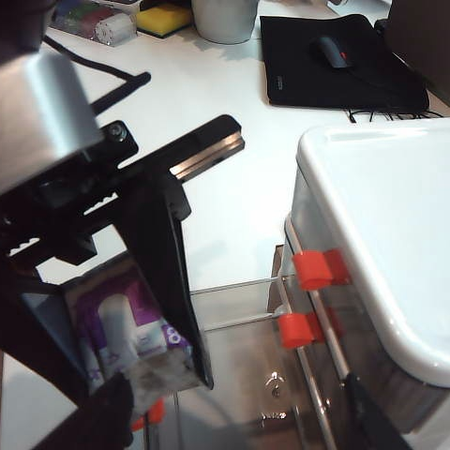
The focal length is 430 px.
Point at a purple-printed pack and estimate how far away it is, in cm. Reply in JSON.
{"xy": [125, 335], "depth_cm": 16.4}
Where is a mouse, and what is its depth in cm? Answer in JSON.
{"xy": [333, 51], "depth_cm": 80.1}
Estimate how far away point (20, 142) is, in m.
0.106
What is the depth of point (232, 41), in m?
0.887
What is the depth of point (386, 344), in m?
0.139
